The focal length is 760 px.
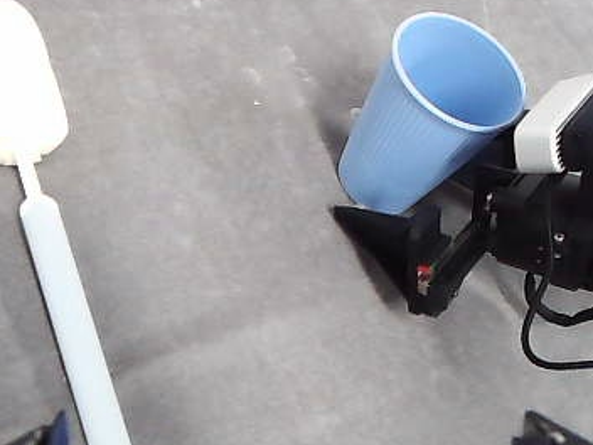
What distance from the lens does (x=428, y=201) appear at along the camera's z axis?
51.6cm

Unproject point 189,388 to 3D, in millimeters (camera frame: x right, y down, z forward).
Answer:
(-55, 85, 385)

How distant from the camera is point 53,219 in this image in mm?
388

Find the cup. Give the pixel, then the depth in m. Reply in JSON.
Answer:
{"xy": [425, 108], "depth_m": 0.398}

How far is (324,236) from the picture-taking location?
0.471m

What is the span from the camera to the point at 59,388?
0.362 metres

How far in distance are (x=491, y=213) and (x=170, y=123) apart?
8.00 inches

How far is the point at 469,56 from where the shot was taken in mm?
449

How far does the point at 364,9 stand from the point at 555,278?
29.6cm

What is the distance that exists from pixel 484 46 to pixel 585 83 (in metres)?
0.087

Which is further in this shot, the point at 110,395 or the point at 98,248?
the point at 98,248

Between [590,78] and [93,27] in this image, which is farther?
[93,27]

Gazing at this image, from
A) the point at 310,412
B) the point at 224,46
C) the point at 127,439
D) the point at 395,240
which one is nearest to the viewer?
the point at 127,439

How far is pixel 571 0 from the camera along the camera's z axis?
0.719 m

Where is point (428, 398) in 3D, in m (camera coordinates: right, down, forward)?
(0.076, 0.101, 0.433)

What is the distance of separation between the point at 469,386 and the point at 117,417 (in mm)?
210

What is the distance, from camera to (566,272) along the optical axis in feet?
1.294

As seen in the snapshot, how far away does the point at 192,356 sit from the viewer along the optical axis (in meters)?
0.396

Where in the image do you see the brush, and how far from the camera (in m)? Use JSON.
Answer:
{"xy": [64, 319], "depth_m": 0.366}
